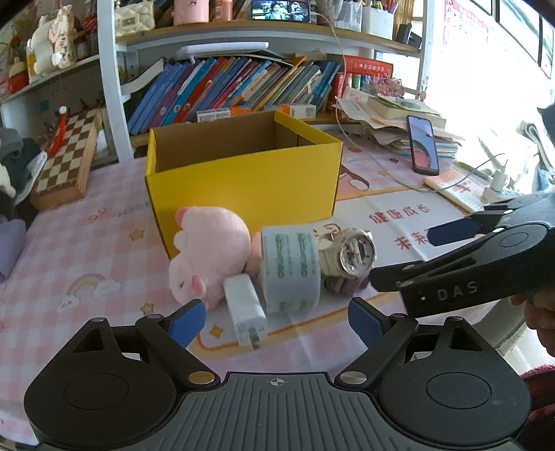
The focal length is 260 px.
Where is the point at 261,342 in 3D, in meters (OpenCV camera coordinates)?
(-0.016, 0.097, 0.230)

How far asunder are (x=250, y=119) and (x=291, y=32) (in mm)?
416

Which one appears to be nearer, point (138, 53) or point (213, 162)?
point (213, 162)

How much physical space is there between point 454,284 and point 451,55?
1.503 meters

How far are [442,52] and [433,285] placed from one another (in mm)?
1440

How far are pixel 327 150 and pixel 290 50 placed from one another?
25.38 inches

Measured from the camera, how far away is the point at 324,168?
0.320m

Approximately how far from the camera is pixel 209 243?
239 mm

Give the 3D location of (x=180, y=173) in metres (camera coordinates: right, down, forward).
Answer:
(-0.100, -0.067, 0.246)

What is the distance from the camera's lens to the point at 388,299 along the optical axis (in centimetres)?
26.8

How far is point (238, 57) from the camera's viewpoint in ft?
1.906

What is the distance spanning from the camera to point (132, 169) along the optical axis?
0.528 metres

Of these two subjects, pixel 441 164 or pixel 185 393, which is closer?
pixel 185 393

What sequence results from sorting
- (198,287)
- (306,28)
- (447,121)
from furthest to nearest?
1. (447,121)
2. (306,28)
3. (198,287)

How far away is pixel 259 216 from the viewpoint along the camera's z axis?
1.068 feet

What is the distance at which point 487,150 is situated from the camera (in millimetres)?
991

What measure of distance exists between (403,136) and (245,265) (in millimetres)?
561

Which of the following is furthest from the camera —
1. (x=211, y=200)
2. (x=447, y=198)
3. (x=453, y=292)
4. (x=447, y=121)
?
(x=447, y=121)

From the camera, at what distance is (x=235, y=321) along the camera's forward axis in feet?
0.666

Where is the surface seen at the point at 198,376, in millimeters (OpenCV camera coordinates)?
(-21, 37, 60)

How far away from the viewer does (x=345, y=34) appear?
0.540 m

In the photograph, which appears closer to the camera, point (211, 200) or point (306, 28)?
point (211, 200)

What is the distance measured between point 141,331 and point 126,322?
200 millimetres
